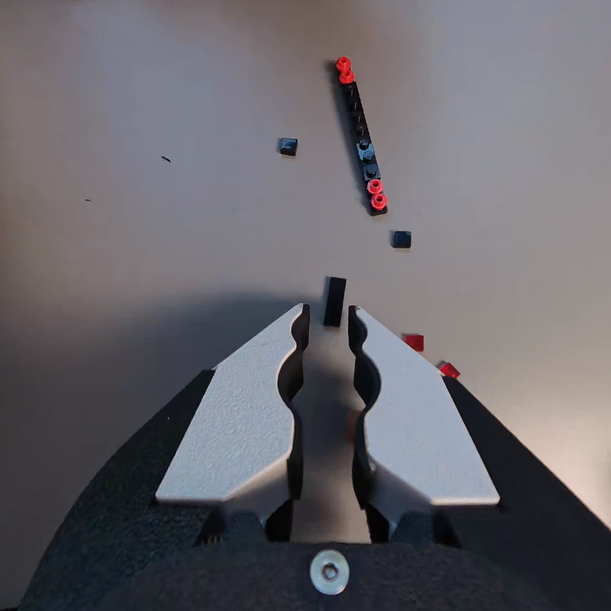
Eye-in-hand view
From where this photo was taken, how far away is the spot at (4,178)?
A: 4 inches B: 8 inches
B: 8 inches
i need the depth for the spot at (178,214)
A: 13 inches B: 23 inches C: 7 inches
C: 7 inches
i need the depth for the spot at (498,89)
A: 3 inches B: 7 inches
B: 7 inches
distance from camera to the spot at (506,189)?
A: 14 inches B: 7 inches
B: 7 inches
